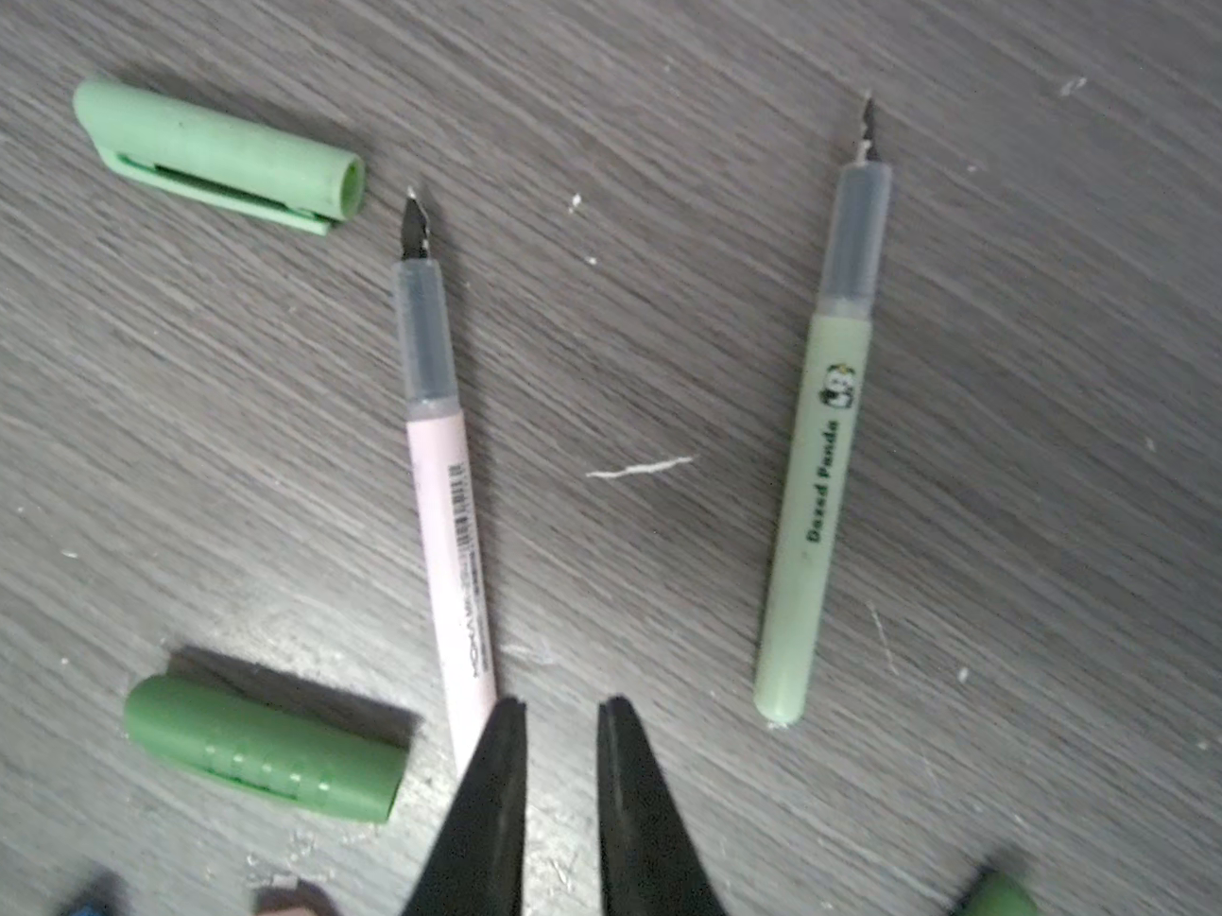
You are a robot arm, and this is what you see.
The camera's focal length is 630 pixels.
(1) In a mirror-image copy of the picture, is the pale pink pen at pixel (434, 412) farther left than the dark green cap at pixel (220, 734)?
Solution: yes
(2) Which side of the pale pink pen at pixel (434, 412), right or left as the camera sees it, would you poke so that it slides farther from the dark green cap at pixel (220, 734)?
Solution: left
